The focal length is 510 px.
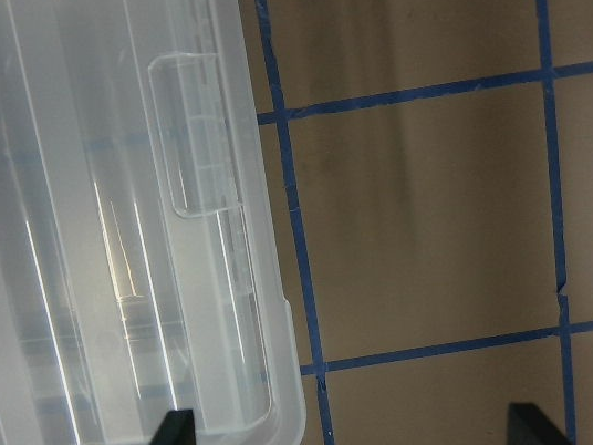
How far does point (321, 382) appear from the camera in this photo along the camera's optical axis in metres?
0.492

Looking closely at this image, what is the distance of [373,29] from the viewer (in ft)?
1.449

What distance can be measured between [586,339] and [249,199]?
381mm

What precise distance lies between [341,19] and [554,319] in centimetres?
34.1

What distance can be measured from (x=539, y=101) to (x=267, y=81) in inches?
9.52

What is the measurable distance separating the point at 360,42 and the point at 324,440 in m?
0.376

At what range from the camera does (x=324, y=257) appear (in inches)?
18.62

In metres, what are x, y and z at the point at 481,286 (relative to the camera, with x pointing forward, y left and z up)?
(0.475, -0.174, -0.060)

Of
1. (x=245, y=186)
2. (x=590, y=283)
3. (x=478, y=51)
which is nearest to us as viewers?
(x=245, y=186)

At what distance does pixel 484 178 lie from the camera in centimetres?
46.0

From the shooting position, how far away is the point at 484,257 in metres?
0.471

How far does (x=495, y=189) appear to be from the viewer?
0.461 m

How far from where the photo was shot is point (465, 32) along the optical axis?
44.1 cm

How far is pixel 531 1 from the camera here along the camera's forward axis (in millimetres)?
436

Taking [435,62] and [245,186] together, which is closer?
[245,186]

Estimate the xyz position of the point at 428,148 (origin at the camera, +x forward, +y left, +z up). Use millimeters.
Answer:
(456, -119, 66)

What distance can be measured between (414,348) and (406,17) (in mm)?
302

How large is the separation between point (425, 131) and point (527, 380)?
26.2 centimetres

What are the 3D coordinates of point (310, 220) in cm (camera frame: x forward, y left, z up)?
(46.8, -1.3, 0.1)

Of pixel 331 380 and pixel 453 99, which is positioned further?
pixel 331 380

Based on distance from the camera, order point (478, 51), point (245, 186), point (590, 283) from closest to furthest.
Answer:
point (245, 186), point (478, 51), point (590, 283)

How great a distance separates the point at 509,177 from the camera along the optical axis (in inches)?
18.08
